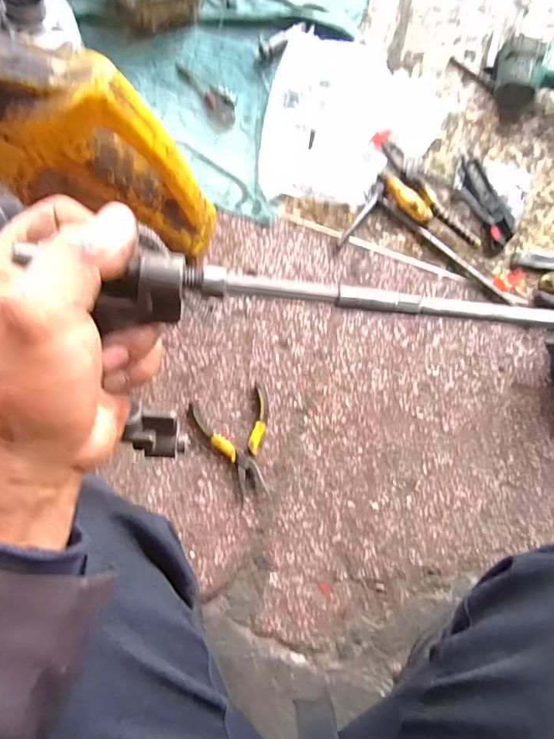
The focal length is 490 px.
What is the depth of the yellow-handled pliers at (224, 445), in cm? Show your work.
Edges: (257, 383), (257, 493)
Physical size parallel to the image plane ≈ 14.1 cm
Apparent size = 493 − 383 = 110 px
Distance from the camera = focal length × physical size ÷ apparent size = 490 × 14.1 ÷ 110 = 62.8 cm
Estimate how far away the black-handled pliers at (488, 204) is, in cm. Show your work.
Edges: (459, 156), (505, 248)
Physical size parallel to the image plane ≈ 14.6 cm
Apparent size = √((505 − 459)² + (248 − 156)²) = 103 px
Distance from the camera = focal length × physical size ÷ apparent size = 490 × 14.6 ÷ 103 = 69.5 cm
